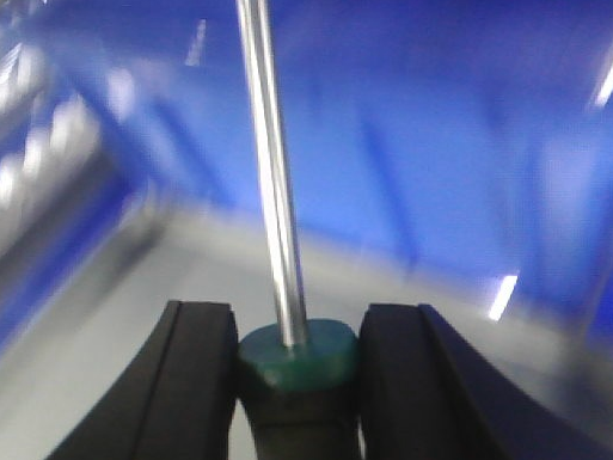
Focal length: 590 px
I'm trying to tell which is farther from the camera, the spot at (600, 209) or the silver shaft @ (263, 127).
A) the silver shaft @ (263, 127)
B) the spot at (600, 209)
B
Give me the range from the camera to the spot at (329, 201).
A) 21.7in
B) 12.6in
B
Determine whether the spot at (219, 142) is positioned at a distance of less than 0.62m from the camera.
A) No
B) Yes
B
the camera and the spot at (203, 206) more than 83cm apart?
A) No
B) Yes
A
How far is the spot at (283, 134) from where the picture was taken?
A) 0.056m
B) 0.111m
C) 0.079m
B
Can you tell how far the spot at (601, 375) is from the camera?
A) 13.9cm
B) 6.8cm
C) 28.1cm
C
